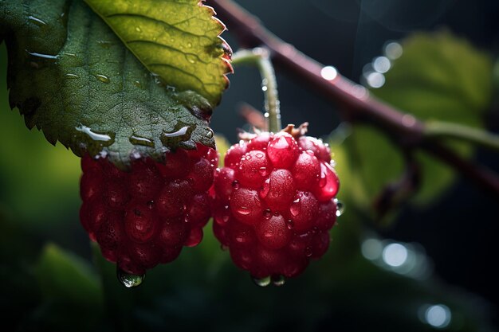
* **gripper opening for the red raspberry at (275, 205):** 1.8 cm
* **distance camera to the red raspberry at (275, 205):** 11.7 cm
